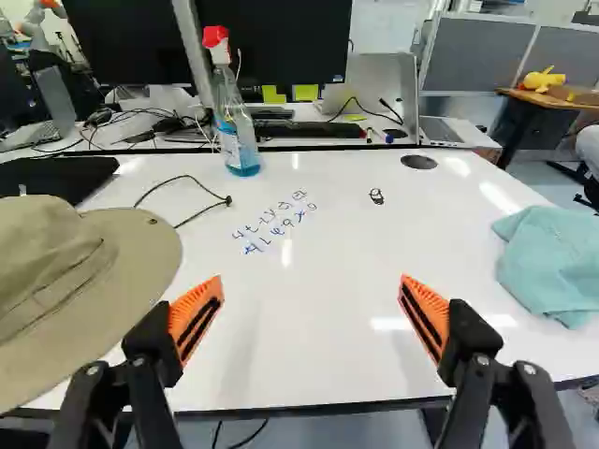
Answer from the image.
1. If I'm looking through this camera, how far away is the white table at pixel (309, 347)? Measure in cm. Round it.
Estimated at 23cm.
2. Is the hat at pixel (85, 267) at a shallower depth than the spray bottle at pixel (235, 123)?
yes
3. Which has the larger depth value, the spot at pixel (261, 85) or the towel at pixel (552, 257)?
The spot at pixel (261, 85), by depth.
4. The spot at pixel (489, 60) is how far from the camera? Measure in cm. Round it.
About 185cm.
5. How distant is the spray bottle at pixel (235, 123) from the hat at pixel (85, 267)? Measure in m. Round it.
Around 0.34m.
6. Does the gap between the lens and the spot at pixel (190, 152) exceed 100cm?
no
